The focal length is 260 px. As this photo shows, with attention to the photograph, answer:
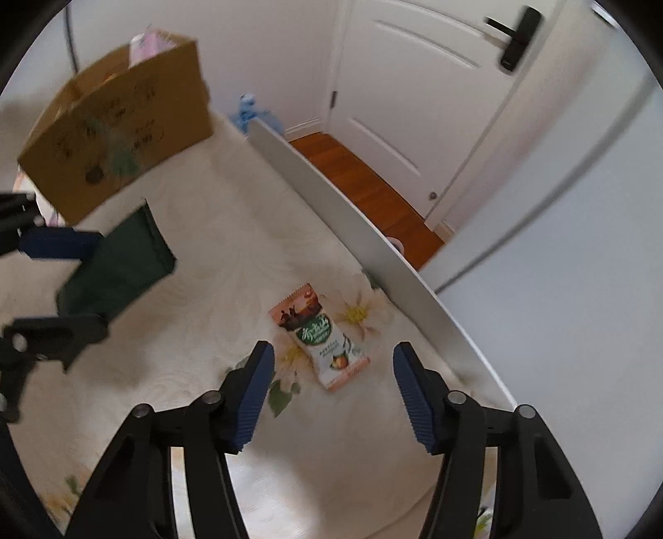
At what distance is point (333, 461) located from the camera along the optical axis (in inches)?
4.38

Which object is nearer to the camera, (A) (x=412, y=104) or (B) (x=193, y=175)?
(B) (x=193, y=175)

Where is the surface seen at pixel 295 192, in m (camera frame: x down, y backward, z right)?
(-0.061, -0.164, -0.024)

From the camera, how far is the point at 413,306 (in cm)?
13.6

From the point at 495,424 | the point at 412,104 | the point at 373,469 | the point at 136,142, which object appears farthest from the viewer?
the point at 412,104

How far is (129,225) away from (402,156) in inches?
45.27

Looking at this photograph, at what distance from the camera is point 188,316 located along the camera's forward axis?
0.428 feet

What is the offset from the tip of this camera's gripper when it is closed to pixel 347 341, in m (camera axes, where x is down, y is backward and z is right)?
(-0.005, -0.005, 0.007)

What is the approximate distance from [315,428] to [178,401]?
7.7 centimetres

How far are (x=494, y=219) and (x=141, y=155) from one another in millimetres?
250

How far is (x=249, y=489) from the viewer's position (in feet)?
0.323

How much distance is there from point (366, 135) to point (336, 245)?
119.4 cm

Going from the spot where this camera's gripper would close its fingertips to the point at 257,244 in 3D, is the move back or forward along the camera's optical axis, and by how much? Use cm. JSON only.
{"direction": "forward", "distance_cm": 2.3}

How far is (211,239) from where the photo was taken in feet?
0.492

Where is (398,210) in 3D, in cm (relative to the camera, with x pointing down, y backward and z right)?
(-34.5, -115.0, 31.9)

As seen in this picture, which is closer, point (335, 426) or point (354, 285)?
point (335, 426)

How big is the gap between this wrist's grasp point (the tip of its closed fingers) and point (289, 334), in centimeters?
2.5

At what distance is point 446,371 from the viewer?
132 mm

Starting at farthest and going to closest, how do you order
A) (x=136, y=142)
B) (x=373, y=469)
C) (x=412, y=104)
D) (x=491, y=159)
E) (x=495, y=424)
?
(x=412, y=104)
(x=491, y=159)
(x=136, y=142)
(x=373, y=469)
(x=495, y=424)

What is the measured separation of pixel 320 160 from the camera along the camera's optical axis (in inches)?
47.64

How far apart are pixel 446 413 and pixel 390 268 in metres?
0.084

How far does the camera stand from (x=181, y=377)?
117 mm

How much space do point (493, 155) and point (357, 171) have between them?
705 mm

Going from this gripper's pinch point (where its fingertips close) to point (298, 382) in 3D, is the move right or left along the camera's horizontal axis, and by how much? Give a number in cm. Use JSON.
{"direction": "left", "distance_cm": 1.8}

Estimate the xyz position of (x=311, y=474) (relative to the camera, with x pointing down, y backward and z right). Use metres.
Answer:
(0.101, -0.107, -0.011)

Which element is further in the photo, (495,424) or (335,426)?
(335,426)

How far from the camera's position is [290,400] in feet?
0.396
